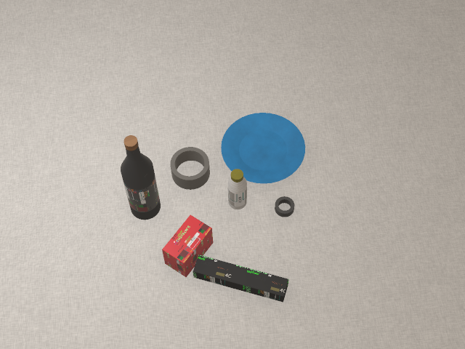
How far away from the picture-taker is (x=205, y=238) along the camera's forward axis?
1.85 metres

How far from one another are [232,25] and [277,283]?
83.0cm

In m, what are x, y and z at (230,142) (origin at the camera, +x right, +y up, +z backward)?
(-0.005, 0.083, -2.065)

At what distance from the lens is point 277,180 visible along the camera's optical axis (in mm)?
1998

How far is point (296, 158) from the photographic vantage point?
6.680 ft

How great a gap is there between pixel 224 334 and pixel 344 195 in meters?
0.47

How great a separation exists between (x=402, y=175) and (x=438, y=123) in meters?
0.20

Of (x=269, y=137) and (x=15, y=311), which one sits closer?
(x=15, y=311)

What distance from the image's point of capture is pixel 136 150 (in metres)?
1.74

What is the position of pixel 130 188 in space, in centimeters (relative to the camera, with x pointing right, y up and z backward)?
(-23.9, -3.3, -183.9)

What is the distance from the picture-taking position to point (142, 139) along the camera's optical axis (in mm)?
2089

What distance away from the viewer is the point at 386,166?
2.03m

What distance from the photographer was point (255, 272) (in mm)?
1849

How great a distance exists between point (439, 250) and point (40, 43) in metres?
1.25

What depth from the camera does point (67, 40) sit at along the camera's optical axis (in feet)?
7.44

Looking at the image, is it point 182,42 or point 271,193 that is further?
point 182,42

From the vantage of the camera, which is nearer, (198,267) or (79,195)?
(198,267)
